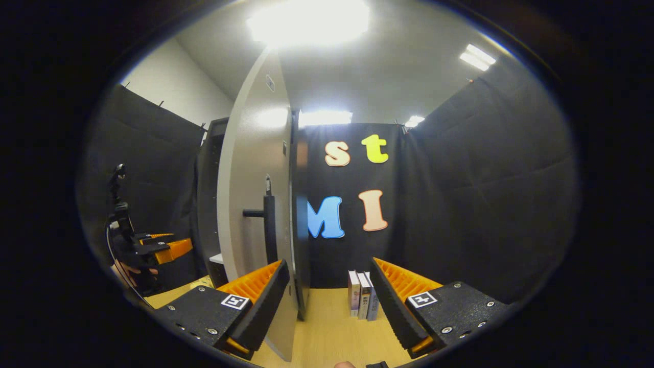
Question: how about point 445,96, is it farther than 4000 mm from the camera
True or false?
Answer: false

Question: Who is nearer to the camera, point 347,207 or point 349,72?
Answer: point 347,207

Question: How far off is point 336,283 from whoever took this picture?
Answer: approximately 907 mm

Question: For this photo, is point 320,102 or point 327,174 closer to the camera?
Answer: point 327,174

Question: What's the z-distance of point 361,180 from the camera?
Answer: approximately 1083 mm

Question: what's the real distance point 336,283 to point 445,96
Answer: approximately 2995 mm

